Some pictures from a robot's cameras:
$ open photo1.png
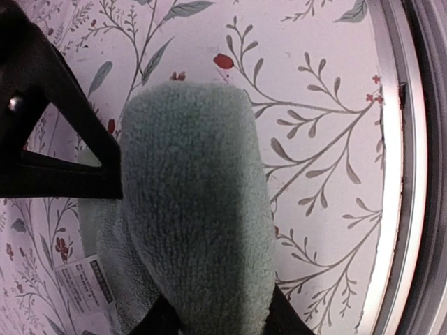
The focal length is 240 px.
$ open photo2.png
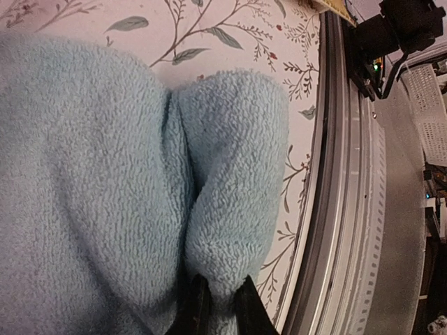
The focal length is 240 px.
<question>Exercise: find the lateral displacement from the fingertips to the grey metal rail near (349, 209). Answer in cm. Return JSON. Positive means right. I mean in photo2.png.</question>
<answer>{"right_cm": 12.1}</answer>
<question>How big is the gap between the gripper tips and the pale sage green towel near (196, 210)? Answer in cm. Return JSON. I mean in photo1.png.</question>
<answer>{"value_cm": 5.3}</answer>
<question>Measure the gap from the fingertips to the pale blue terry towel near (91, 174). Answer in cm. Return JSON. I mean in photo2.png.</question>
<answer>{"value_cm": 6.9}</answer>
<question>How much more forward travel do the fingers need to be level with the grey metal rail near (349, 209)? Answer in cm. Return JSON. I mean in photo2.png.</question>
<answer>{"value_cm": 10.2}</answer>
